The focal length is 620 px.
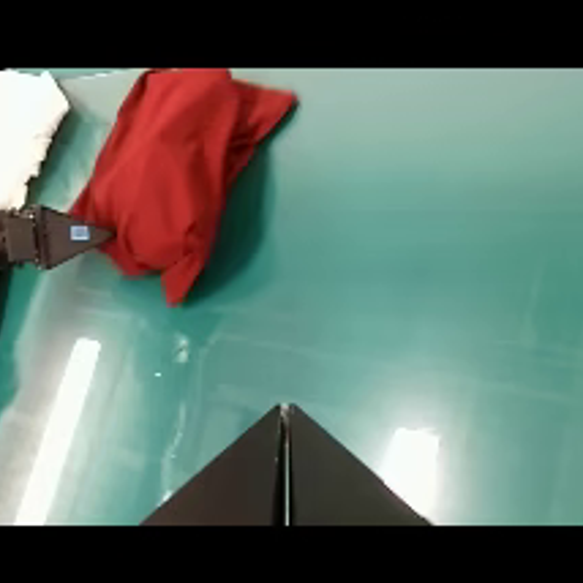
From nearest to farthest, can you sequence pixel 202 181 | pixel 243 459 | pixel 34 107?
pixel 243 459
pixel 202 181
pixel 34 107

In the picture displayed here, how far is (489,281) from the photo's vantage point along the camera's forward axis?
49.3 centimetres

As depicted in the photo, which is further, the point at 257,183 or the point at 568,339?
the point at 257,183

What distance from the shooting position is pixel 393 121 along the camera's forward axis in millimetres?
587

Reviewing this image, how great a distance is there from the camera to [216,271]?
62.6 centimetres

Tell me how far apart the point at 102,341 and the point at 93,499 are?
0.552ft

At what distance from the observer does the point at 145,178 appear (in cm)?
55.8

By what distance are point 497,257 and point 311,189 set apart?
189 millimetres

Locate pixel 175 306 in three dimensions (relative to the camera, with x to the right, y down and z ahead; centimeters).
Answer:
(-11.9, 1.5, 63.6)

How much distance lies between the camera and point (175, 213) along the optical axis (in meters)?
0.562

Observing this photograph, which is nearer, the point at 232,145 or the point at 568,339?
the point at 568,339

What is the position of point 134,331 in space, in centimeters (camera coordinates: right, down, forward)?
(-16.6, 4.2, 65.2)

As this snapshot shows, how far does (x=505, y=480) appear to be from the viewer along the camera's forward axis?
43.4cm

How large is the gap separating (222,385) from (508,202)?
289 mm

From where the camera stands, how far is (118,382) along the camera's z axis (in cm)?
63.7

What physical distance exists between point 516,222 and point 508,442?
0.171 m

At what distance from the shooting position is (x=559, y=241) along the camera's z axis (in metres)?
0.481

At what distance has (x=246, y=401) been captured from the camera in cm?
55.4

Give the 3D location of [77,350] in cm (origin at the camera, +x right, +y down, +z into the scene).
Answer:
(-24.0, 6.5, 68.5)

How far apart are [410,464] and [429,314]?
0.390 ft

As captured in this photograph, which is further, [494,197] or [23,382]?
[23,382]

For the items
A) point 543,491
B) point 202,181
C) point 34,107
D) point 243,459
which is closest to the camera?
point 243,459

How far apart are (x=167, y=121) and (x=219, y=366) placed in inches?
8.98
